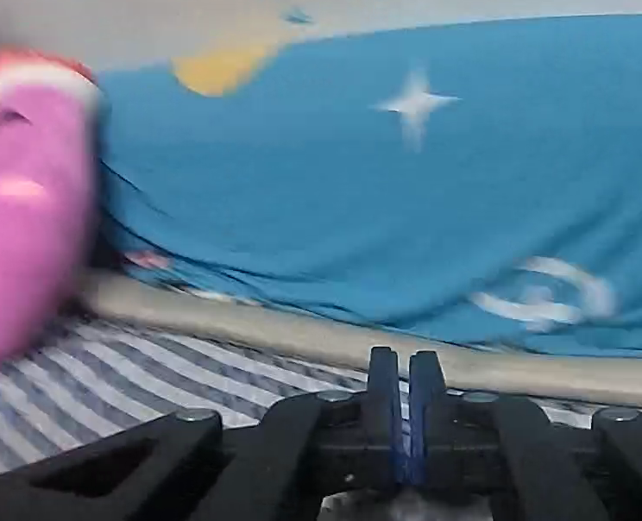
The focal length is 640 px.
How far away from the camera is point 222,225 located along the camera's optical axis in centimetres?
45.6

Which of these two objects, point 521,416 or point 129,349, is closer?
point 521,416

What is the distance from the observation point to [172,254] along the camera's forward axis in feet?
1.634

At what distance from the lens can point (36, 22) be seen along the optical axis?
2.242ft

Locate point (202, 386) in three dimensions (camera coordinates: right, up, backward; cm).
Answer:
(-7.1, -7.4, -37.3)

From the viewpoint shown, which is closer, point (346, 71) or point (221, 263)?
point (346, 71)

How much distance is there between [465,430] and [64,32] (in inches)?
27.59

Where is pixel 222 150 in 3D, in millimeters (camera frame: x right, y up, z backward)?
(-70, 76, -442)

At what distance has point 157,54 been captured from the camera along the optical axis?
583 mm

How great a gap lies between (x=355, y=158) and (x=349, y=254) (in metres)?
0.058

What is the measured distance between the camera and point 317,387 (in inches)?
13.79

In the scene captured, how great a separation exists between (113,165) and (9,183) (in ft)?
0.390

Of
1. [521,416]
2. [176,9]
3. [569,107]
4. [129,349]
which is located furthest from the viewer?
[176,9]

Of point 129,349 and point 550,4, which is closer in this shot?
point 550,4

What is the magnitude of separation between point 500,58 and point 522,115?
3.7cm

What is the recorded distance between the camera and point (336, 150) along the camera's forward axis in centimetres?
38.2

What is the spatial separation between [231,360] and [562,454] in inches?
12.91

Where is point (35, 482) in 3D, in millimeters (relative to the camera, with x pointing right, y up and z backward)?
(-36, -28, -72)

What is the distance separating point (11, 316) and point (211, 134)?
0.189m

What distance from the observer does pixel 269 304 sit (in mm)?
425

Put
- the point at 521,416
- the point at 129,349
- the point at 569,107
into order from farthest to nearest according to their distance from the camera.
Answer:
the point at 129,349, the point at 569,107, the point at 521,416

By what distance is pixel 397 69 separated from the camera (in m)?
0.359

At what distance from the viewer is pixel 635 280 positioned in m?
0.283
